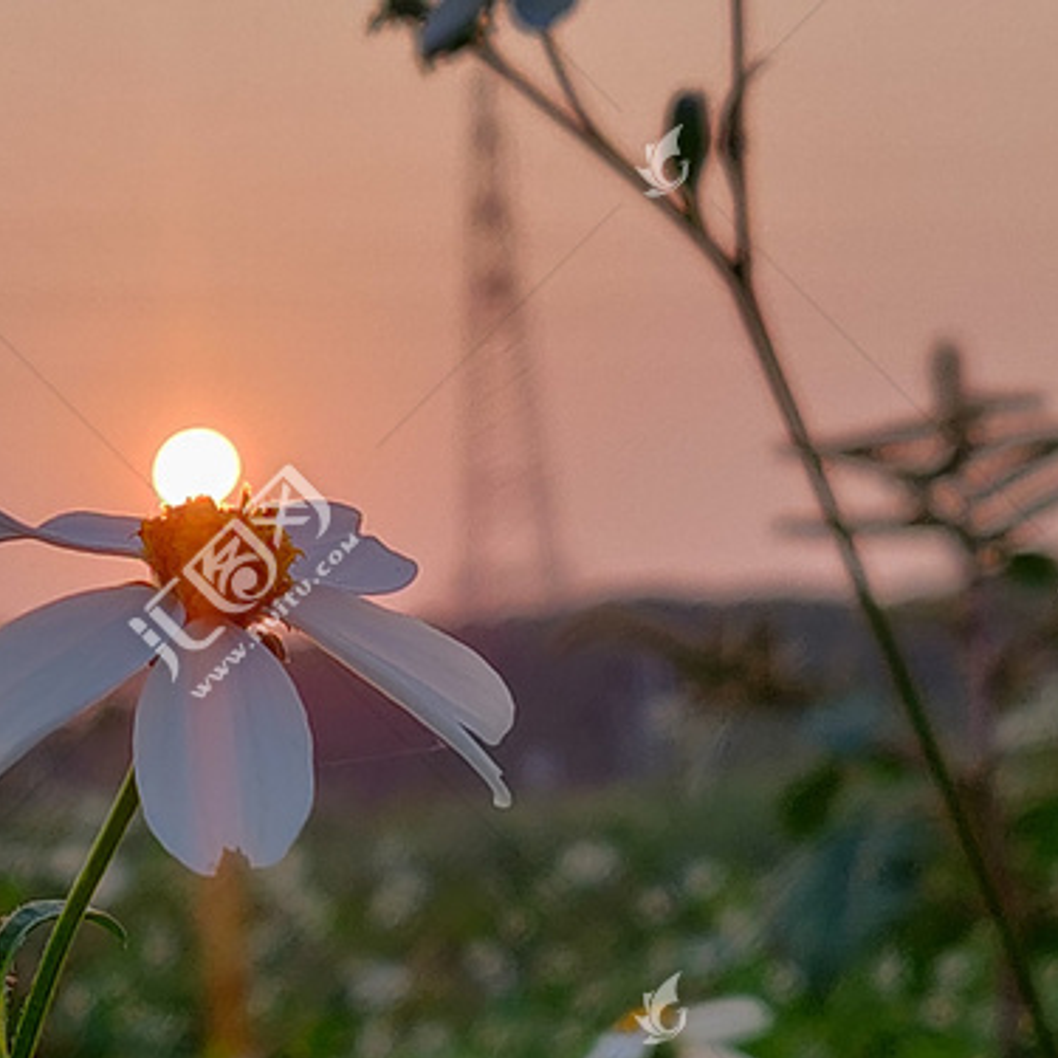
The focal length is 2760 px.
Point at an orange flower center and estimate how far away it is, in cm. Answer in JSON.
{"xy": [218, 560], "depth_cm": 16.9}
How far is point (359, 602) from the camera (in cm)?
17.4
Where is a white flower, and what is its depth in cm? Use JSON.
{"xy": [204, 670], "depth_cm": 16.5}
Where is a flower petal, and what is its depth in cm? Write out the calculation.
Pixel: (416, 672)
Edges: (306, 591), (500, 737)
Size in pixels = √((500 − 306)² + (737 − 591)²) = 243 px
Actual size ≈ 1.5 cm
Depth = focal length × actual size ÷ size in pixels = 2760 × 1.5 ÷ 243 = 17.0 cm
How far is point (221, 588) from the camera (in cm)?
16.9
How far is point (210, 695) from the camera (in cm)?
16.2
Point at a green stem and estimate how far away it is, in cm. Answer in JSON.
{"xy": [847, 543], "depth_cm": 22.4}
